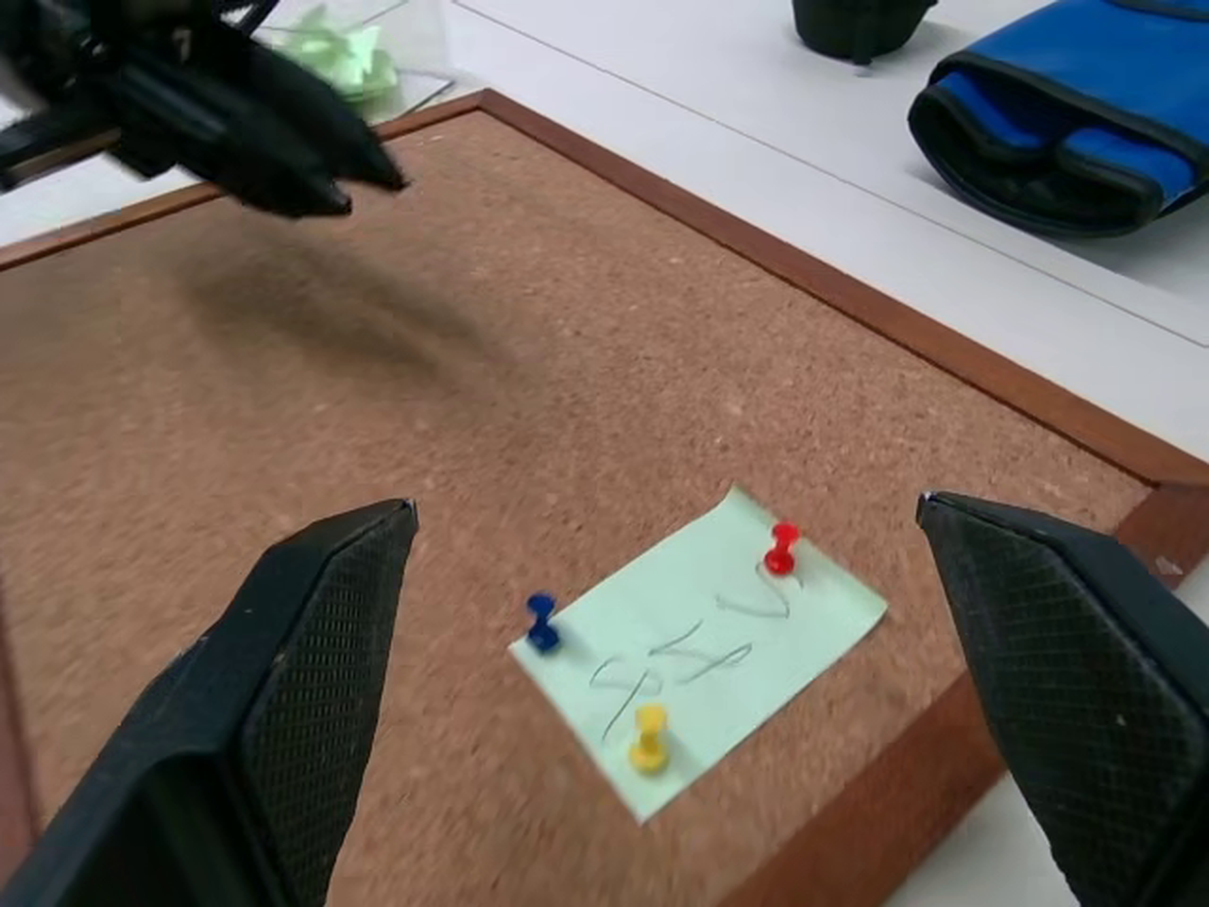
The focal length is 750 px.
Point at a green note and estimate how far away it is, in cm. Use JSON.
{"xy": [699, 652], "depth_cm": 17.0}
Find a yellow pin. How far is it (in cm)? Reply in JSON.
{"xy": [652, 739], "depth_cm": 15.0}
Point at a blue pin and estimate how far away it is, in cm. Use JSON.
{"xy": [543, 620], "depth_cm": 16.7}
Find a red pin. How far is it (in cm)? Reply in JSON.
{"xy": [784, 548], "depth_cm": 17.8}
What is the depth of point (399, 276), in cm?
28.7
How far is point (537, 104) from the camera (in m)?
0.431
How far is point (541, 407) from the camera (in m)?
0.231
